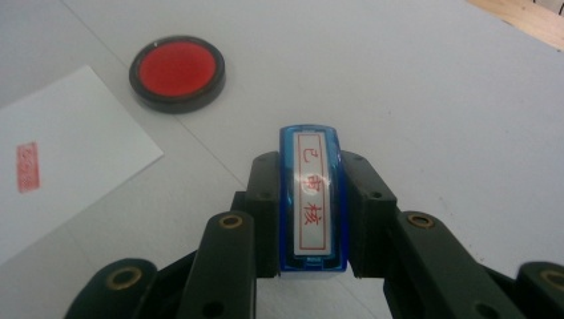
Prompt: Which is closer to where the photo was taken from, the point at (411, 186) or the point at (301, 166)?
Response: the point at (301, 166)

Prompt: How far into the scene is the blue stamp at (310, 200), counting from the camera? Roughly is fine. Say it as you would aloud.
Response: nine centimetres

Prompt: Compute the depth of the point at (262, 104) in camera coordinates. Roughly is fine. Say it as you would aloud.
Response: twenty-two centimetres

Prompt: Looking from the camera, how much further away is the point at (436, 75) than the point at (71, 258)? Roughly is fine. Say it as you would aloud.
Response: eight centimetres

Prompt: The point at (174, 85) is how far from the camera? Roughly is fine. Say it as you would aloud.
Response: twenty centimetres

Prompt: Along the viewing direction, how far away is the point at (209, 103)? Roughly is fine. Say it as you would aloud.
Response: twenty-one centimetres

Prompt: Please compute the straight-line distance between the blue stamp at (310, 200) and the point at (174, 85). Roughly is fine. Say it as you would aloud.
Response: sixteen centimetres

